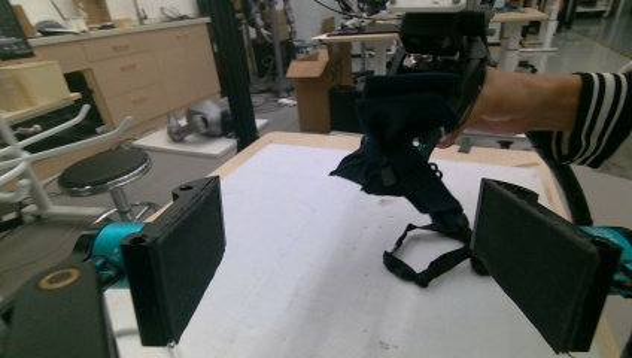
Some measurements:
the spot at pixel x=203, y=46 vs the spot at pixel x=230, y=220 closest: the spot at pixel x=230, y=220
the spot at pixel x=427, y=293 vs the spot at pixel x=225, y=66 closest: the spot at pixel x=427, y=293
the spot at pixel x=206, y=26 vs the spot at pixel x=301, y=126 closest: the spot at pixel x=301, y=126
